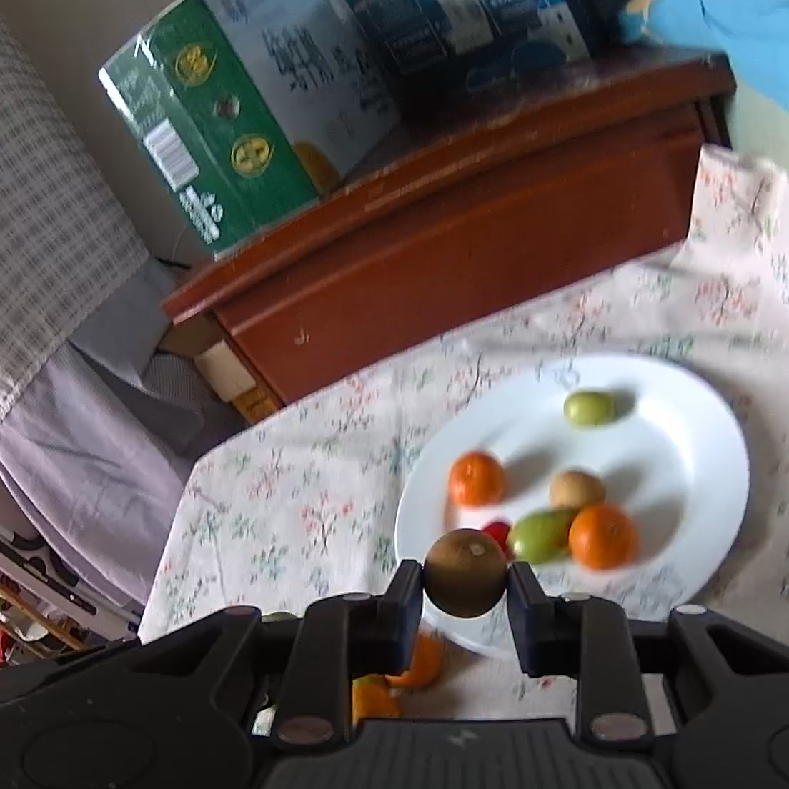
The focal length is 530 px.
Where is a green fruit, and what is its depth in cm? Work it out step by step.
Pixel: (537, 540)
Opposite edges: (539, 512), (546, 561)
Size in the image = sqrt((546 - 539)^2 + (561 - 512)^2) = 49 px
Real size ≈ 2.5 cm
Depth = focal length * real size / size in the image = 530 * 2.5 / 49 = 27.0 cm
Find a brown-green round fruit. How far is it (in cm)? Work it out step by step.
Pixel: (466, 566)
Opposite edges: (465, 528), (465, 617)
Size in the image = 617 - 528 = 89 px
Real size ≈ 2.4 cm
Depth = focal length * real size / size in the image = 530 * 2.4 / 89 = 14.3 cm
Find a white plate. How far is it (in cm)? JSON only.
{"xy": [672, 462], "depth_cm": 27.3}
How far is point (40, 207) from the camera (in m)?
0.445
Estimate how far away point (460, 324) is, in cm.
43.8
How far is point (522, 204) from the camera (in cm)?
36.3
